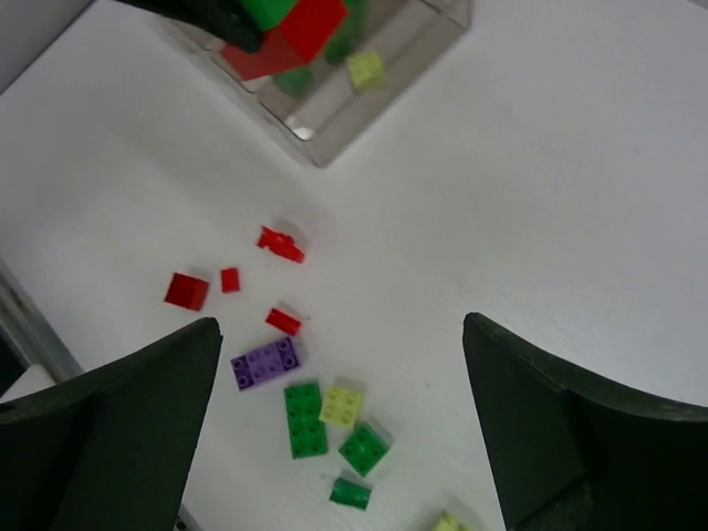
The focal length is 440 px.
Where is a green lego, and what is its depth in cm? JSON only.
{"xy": [303, 398], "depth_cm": 39.7}
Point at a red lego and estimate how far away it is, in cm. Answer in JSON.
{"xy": [293, 43], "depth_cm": 17.0}
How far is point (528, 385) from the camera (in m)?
0.092
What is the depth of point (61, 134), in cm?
53.9
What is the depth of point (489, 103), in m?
0.440
